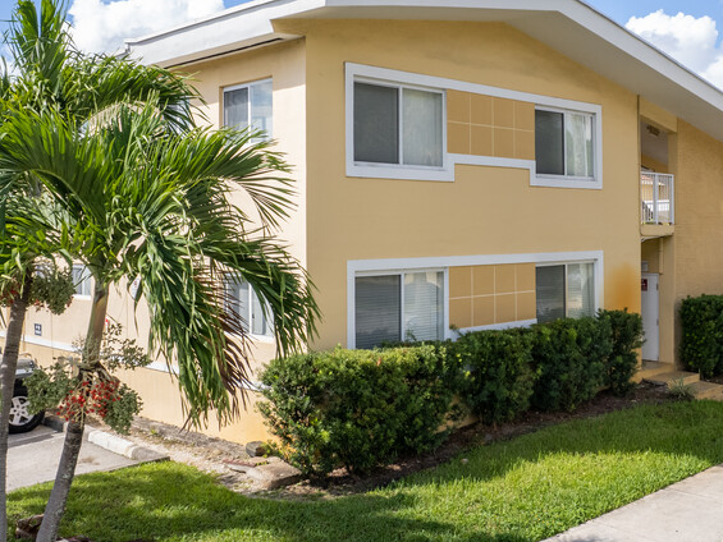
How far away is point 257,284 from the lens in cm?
499

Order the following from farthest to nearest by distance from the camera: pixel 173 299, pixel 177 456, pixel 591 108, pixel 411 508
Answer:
pixel 591 108
pixel 177 456
pixel 411 508
pixel 173 299

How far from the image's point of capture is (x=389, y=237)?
35.0 ft

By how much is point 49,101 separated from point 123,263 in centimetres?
199

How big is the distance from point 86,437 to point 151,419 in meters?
0.94

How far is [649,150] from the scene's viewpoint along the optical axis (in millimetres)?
16494

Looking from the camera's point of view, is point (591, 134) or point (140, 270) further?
point (591, 134)

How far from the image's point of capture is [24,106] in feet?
17.4

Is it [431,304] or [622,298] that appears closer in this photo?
[431,304]

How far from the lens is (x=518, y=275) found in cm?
1254

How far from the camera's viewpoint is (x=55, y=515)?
5.39m

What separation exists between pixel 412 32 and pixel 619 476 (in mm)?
6494

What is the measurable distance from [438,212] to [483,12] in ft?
9.71

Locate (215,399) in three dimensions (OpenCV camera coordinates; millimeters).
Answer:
(-800, 705, 4514)

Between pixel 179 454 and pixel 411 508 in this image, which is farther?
pixel 179 454

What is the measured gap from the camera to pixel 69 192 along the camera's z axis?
4.89 m

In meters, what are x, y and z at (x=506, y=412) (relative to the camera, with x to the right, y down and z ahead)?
(2.13, 2.04, 11.38)

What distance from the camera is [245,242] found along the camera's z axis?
509 centimetres

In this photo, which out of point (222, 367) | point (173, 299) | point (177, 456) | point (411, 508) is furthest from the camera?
point (177, 456)

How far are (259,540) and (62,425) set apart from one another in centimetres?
649

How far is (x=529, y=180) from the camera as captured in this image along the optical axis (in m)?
12.6

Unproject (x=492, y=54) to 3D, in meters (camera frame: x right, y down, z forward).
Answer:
(2.05, -3.41, 11.81)

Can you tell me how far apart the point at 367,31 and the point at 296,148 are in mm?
1955
